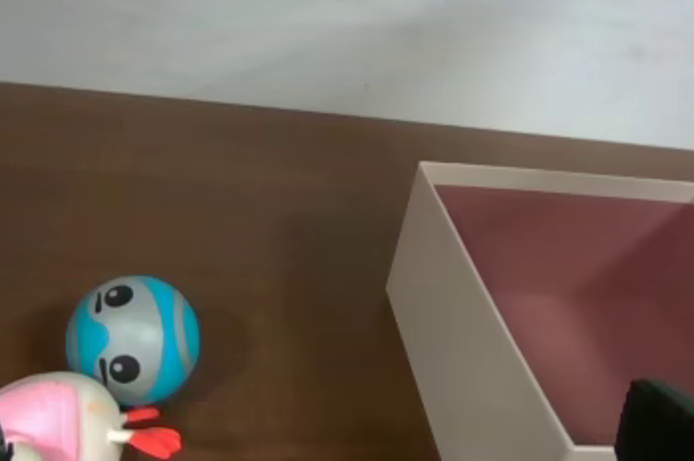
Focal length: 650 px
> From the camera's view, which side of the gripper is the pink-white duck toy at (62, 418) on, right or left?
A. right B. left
B. left
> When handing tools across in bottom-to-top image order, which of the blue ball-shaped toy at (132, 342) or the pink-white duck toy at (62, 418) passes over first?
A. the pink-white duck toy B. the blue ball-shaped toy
A. the pink-white duck toy
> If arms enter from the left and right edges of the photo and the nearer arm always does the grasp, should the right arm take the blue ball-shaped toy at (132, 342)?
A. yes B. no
B. no
